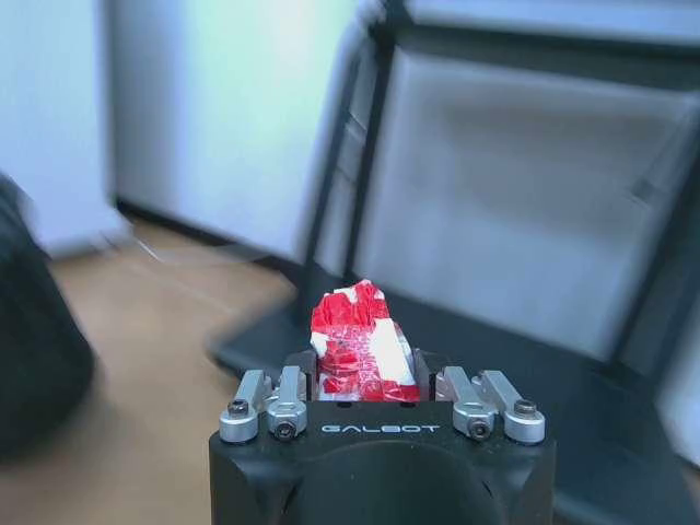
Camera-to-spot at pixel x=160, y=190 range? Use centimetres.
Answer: Estimated at 125.9cm.
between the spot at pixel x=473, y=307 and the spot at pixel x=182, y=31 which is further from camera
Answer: My answer is the spot at pixel x=182, y=31.
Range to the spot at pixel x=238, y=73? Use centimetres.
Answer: Around 103.0cm.
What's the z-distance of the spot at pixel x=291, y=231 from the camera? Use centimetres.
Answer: The spot at pixel x=291, y=231 sits about 108.8cm away.
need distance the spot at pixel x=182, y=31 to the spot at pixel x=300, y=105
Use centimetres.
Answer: 39.1cm
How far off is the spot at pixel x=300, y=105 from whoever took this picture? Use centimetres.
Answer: It's 98.0cm away.
